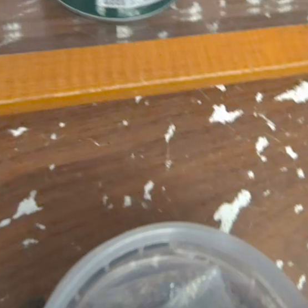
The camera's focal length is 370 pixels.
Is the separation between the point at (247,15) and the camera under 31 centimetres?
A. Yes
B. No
A
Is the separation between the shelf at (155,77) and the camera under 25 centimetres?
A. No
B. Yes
B
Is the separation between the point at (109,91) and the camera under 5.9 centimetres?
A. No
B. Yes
A
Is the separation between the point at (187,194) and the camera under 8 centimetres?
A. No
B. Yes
A
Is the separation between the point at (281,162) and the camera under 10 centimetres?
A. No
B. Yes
A
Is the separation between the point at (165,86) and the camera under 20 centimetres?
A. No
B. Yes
B
